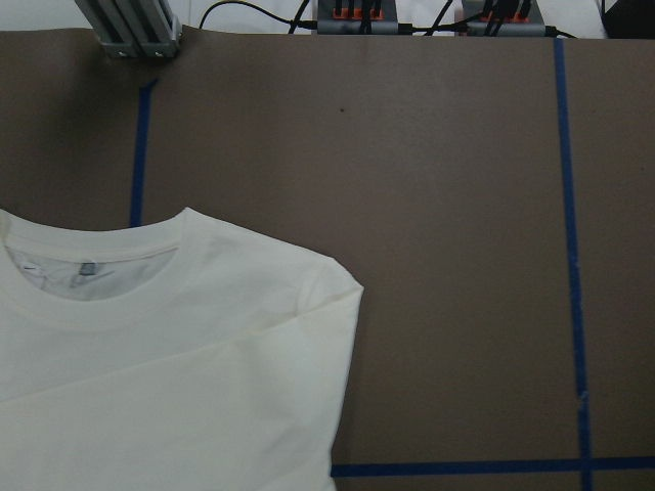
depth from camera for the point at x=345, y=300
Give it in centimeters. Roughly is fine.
Around 42 centimeters.
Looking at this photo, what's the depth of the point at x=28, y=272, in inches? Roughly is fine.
Around 16 inches.
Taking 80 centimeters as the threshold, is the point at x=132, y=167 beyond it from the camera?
No.
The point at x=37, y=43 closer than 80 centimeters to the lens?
Yes.
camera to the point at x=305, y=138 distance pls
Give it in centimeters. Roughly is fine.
Around 44 centimeters.
